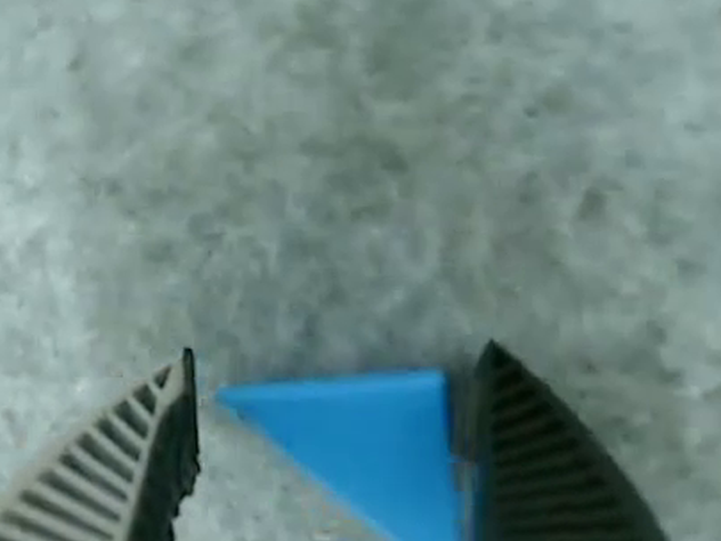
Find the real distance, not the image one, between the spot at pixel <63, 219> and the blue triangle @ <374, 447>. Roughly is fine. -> About 6 centimetres.
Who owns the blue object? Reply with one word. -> Unknown
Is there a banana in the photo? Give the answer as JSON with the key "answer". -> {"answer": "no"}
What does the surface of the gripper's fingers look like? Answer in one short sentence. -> The fingers have a row of parallel ridges.
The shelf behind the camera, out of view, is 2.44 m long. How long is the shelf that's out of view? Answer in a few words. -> 2.44 m long
